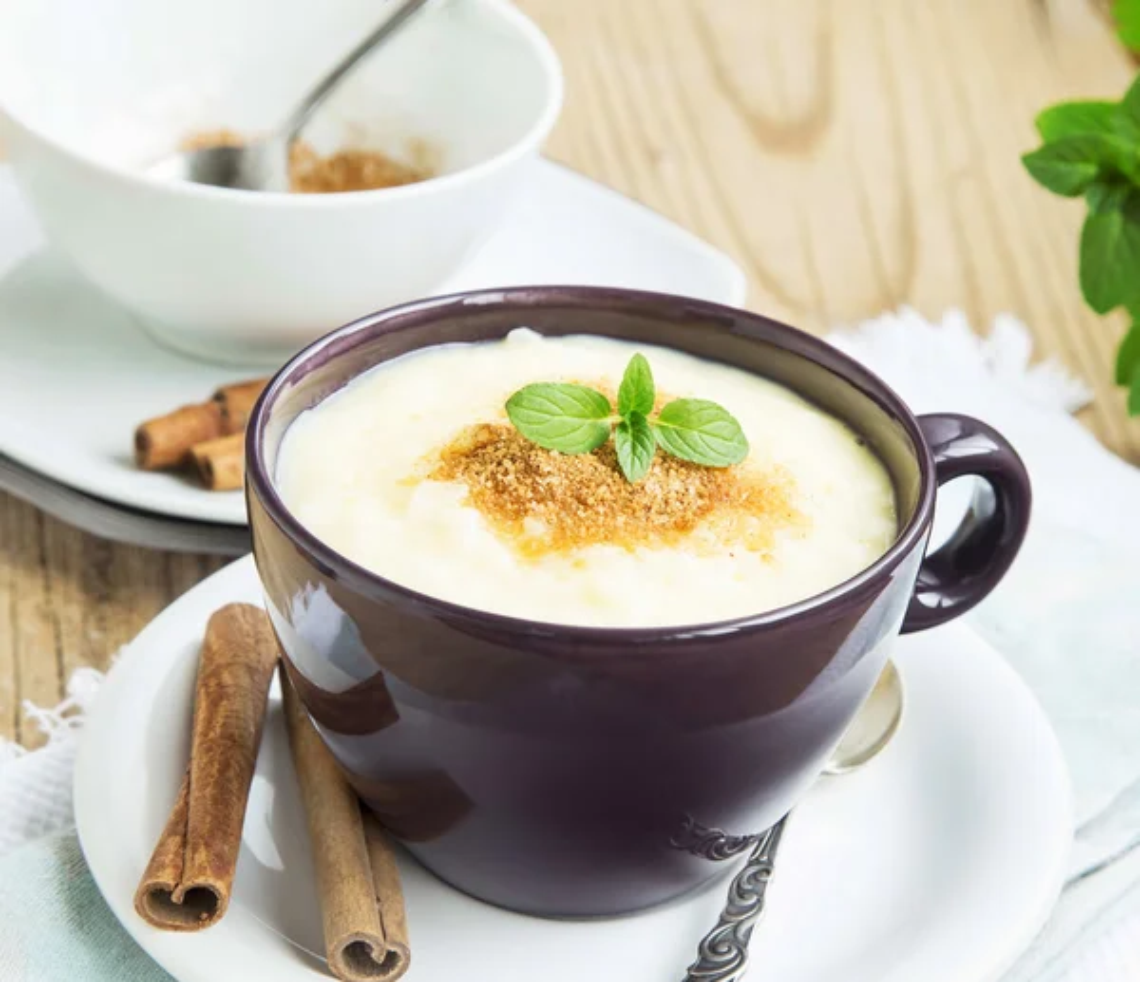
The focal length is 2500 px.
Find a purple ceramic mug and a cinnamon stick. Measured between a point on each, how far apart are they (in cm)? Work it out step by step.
Purple ceramic mug: pixel (607, 703), depth ≈ 37.5 cm
Cinnamon stick: pixel (211, 775), depth ≈ 41.9 cm
Gap across the image ≈ 6.8 cm
Depth gap = 41.9 − 37.5 = 4.4 cm
Total distance = √(gap across the image² + depth gap²) = √(6.8² + 4.4²) = 8.1 cm
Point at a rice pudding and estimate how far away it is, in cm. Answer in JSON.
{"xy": [578, 511], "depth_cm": 40.7}
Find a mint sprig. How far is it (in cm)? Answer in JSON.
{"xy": [627, 424], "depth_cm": 42.3}
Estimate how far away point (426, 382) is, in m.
0.442
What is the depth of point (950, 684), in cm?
46.1
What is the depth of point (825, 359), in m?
0.442
